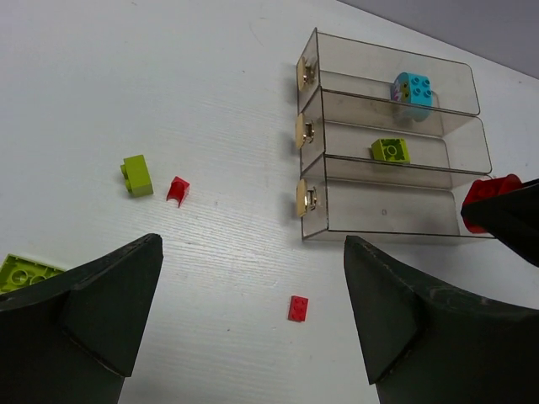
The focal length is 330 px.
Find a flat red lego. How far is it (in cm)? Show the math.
Pixel: (296, 309)
Endpoints: (296, 321), (299, 296)
Size in pixels = sqrt((299 - 296)^2 + (321 - 296)^2) = 25 px
Physical size ≈ 2.6 cm
Depth = focal length * physical size / size in pixels = 330 * 2.6 / 25 = 34.3 cm
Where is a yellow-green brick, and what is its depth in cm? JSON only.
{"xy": [136, 176], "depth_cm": 31.5}
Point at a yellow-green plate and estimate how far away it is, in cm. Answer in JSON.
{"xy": [25, 271], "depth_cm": 28.2}
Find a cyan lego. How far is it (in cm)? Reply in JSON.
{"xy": [413, 88], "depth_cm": 42.6}
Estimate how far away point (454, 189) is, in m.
0.450
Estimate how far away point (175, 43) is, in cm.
40.2
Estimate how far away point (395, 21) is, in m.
0.512
